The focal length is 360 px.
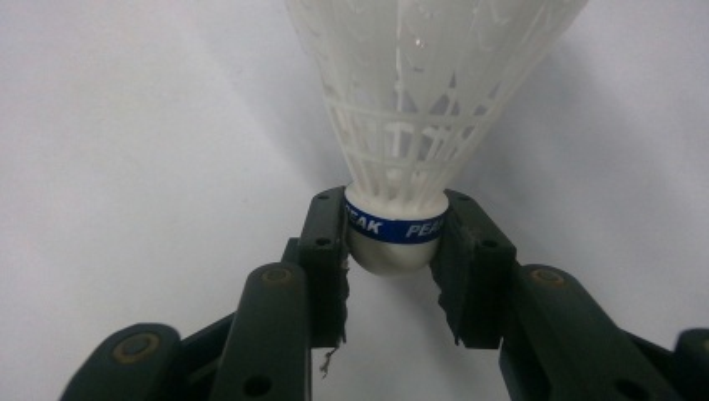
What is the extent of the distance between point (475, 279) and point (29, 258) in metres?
0.155

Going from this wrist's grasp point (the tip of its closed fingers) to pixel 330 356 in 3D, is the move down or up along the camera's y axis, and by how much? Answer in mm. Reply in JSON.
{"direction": "down", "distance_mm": 52}

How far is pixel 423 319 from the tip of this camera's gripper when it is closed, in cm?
4.5

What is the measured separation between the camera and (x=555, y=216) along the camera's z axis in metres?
0.126

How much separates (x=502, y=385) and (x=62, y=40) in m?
0.197

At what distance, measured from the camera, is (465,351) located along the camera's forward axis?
0.133 metres

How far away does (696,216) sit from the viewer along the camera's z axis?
4.93 inches

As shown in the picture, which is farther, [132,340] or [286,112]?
[286,112]

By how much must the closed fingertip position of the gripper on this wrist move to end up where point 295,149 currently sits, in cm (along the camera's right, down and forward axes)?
(-2.9, -2.4, 1.3)

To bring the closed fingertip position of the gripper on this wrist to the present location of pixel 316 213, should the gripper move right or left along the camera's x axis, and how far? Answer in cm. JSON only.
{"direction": "left", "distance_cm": 1.7}

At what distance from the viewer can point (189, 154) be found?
0.413 feet

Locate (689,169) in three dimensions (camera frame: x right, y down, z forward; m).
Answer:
(0.115, -0.010, 0.123)

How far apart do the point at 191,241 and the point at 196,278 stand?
0.014m

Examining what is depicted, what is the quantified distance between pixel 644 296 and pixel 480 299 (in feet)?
0.324

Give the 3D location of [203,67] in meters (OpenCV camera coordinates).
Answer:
(-0.051, -0.045, 0.122)

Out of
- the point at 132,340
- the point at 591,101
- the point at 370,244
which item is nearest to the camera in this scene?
the point at 132,340

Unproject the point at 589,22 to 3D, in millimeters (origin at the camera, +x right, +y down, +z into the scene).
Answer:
(77, -58, 118)

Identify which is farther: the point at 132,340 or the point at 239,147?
the point at 239,147

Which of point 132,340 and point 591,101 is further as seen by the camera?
point 591,101

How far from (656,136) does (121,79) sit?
18.3cm

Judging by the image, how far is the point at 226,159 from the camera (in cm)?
12.6

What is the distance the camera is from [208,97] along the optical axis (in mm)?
123

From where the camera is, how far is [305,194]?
127mm

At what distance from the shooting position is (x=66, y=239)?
0.429 feet

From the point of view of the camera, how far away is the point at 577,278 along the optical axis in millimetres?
129

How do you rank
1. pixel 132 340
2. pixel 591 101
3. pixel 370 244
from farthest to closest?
pixel 591 101 > pixel 370 244 > pixel 132 340
